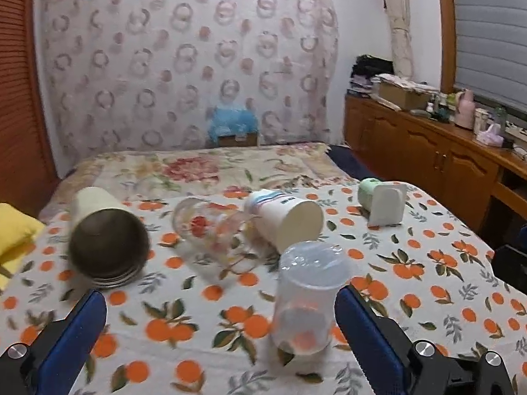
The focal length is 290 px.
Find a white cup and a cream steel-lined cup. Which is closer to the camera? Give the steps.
White cup: pixel (287, 219), depth ≈ 29.5 cm
Cream steel-lined cup: pixel (106, 238), depth ≈ 33.0 cm
Comparison: 29.5 < 33.0
Closer to the camera: white cup
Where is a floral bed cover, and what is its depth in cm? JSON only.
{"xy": [213, 169], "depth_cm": 130.7}
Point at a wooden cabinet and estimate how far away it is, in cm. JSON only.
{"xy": [430, 155], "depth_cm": 128.4}
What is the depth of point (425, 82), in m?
1.586
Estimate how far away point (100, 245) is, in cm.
32.4
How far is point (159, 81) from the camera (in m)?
1.952
